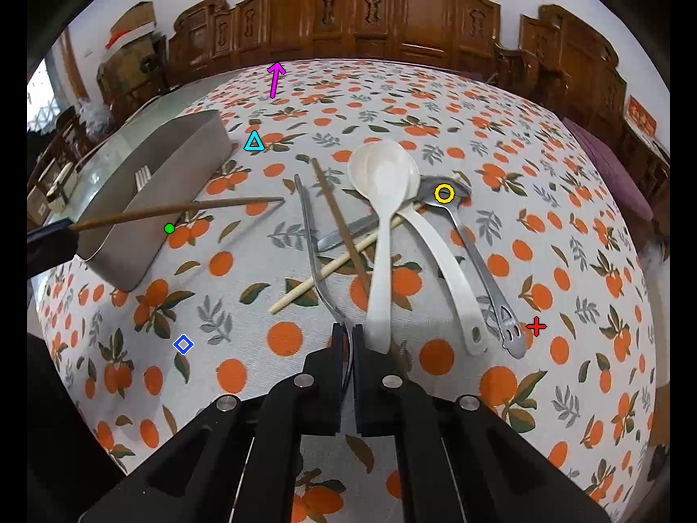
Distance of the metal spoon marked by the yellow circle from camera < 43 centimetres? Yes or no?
yes
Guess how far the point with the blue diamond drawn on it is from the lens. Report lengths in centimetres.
13.5
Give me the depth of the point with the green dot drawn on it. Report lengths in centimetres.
18.4
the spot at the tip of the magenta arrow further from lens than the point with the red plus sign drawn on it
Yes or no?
yes
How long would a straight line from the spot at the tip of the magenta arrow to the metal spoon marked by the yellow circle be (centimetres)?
65.1
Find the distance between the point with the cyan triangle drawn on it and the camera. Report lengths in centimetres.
25.1
